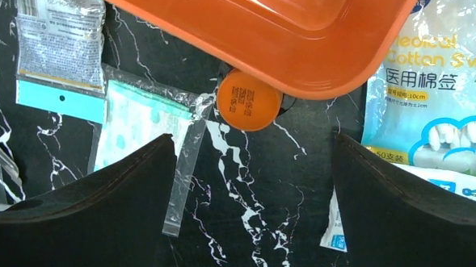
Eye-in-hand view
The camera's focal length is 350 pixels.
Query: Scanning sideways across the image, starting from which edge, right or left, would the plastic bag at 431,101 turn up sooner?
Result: Right
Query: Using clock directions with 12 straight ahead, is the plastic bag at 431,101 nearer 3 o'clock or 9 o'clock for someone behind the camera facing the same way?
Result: 3 o'clock
